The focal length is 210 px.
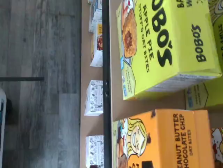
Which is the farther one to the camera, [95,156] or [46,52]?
[46,52]

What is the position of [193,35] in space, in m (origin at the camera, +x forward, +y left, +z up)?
(0.194, -0.072, 0.048)

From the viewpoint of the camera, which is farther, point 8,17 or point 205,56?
point 8,17

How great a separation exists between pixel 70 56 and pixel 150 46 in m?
0.893

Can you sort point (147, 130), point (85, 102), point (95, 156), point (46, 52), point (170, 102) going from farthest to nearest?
point (46, 52), point (85, 102), point (95, 156), point (170, 102), point (147, 130)

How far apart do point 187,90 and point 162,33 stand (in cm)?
16.5

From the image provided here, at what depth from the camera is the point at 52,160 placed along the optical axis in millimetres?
944

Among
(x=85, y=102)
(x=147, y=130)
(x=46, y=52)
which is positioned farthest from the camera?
(x=46, y=52)

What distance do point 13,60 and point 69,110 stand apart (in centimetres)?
35.5

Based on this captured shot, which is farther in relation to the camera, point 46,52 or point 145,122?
point 46,52

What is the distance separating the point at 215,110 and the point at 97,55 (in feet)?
2.020

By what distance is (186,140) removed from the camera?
17.1 centimetres

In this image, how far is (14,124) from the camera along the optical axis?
94.5cm

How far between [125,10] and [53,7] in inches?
36.75

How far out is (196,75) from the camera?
0.642 ft

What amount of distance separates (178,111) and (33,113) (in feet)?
2.988

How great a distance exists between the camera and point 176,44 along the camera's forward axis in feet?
0.627

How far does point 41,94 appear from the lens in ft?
3.286

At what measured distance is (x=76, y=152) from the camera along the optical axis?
0.975 meters

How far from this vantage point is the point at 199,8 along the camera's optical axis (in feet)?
0.662

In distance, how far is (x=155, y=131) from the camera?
0.558ft

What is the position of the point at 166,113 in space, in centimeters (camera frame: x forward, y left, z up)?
(17.2, -4.3, -2.1)

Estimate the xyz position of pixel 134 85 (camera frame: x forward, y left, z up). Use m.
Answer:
(0.279, -0.027, 0.003)
